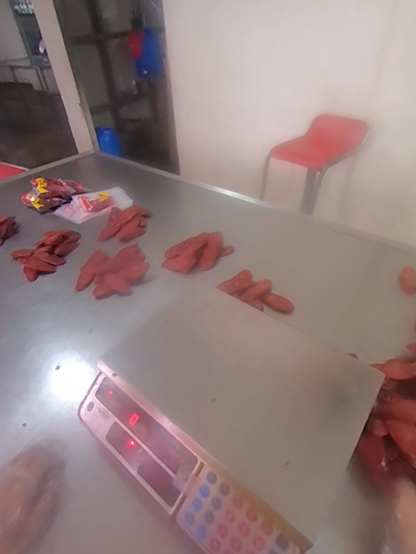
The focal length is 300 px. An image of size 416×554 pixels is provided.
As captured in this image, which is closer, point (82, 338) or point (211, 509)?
point (211, 509)

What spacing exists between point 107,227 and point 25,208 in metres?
0.453

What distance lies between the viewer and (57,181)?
1163mm

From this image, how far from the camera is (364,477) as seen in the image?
41.3 cm

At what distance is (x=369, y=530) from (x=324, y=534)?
56 millimetres

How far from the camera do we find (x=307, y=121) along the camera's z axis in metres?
2.398

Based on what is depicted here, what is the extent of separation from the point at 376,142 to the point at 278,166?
58.3 cm

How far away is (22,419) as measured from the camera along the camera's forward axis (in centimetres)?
51.7

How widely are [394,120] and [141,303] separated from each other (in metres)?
1.839

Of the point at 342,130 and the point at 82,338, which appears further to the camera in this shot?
the point at 342,130

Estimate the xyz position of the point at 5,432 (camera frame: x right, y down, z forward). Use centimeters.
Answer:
(-34.8, 26.7, 50.2)

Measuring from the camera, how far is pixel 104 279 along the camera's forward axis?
79.0 cm

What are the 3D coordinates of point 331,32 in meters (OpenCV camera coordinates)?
(0.729, -1.445, 1.851)

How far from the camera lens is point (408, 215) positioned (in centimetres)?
202.2

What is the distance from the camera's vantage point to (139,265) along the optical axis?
0.836 meters

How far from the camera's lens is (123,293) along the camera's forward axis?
762mm

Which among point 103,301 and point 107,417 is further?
point 103,301

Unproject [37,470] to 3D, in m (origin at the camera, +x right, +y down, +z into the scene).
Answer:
(-0.244, 0.278, 0.419)

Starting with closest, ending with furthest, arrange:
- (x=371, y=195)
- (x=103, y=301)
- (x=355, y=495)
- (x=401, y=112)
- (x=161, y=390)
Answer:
(x=355, y=495), (x=161, y=390), (x=103, y=301), (x=401, y=112), (x=371, y=195)

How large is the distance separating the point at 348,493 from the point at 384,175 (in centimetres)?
201.8

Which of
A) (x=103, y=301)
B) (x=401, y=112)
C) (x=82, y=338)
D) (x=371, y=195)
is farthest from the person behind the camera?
(x=371, y=195)

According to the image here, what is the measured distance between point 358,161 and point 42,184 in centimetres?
181.1

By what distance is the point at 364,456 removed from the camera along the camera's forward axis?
425 millimetres
